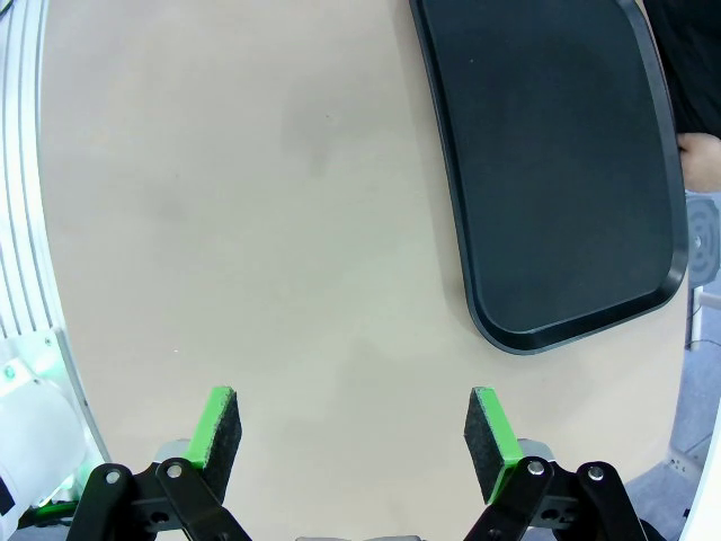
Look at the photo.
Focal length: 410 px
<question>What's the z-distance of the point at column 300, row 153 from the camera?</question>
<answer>Roughly 10.9 inches</answer>
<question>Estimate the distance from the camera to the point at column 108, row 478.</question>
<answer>Roughly 3.0 inches</answer>
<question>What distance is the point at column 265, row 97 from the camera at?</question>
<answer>Roughly 10.5 inches</answer>
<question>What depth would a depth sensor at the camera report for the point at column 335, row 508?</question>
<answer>Roughly 12.6 inches</answer>
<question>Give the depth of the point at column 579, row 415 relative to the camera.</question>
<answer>Roughly 13.6 inches</answer>
